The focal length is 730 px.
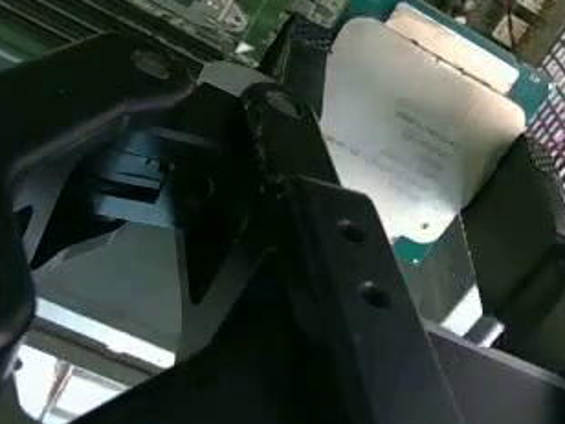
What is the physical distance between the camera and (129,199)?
108 mm

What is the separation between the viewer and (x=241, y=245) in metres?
0.101

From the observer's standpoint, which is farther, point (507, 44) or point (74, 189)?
point (507, 44)

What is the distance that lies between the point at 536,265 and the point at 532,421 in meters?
0.048

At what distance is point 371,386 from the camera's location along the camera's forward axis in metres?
0.069

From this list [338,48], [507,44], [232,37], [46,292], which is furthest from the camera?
[232,37]

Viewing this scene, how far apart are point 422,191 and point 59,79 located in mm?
84

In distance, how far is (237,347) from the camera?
3.11 inches

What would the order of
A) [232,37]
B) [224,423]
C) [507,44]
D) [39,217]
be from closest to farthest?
[224,423] < [39,217] < [507,44] < [232,37]

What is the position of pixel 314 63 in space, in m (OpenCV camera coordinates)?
(0.006, -0.029, 0.140)

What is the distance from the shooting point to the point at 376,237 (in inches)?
3.55

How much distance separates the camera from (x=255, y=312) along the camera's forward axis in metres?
0.093

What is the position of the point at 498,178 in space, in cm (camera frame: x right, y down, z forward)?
(4.5, -0.7, 14.9)

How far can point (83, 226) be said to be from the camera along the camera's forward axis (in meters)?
0.107

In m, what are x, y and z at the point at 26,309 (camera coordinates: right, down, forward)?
(-0.023, 0.009, 0.069)

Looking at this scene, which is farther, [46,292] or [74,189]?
[46,292]

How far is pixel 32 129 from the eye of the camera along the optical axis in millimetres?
87

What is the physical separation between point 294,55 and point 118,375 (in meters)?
0.141

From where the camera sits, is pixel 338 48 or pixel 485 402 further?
pixel 338 48

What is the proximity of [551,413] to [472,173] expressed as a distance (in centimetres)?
7.2

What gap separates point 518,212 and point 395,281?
0.064 metres

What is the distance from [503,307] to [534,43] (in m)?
0.205

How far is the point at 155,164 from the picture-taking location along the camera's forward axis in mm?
107
